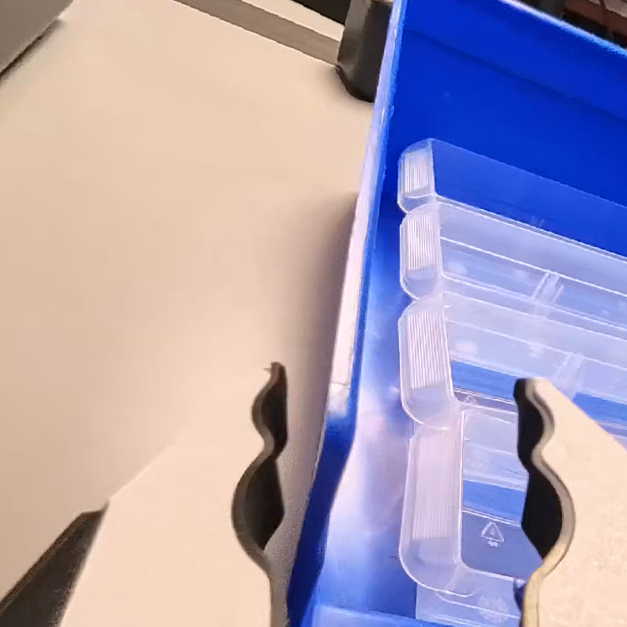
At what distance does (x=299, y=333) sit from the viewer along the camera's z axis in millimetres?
264

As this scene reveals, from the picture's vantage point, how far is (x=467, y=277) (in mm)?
293

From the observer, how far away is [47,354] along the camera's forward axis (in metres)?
0.226

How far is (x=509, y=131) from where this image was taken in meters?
0.333

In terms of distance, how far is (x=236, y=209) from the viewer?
319 millimetres

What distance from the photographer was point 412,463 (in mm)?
178

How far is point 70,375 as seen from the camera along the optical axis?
0.726 feet

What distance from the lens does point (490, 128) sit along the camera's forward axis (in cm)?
33.3
